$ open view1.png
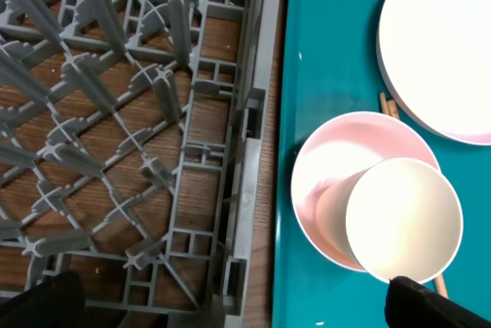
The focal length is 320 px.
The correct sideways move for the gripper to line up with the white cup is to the right.
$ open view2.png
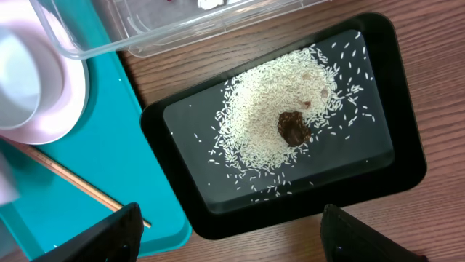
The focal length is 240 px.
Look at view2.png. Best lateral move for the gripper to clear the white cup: right.
